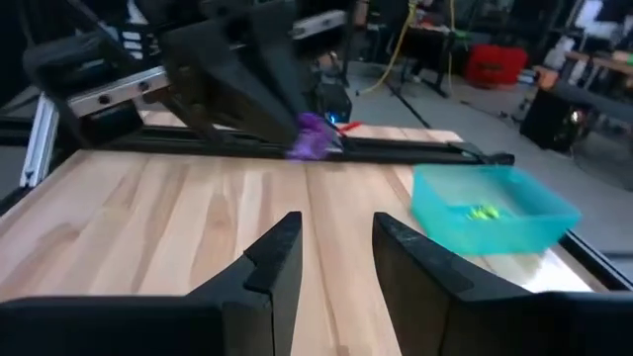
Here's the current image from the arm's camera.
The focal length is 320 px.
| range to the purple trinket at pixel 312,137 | 14.8 cm |
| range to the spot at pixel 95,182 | 45.4 cm |
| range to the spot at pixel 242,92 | 15.4 cm |
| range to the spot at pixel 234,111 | 17.4 cm |
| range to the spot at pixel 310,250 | 38.7 cm |
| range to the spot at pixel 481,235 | 39.0 cm |
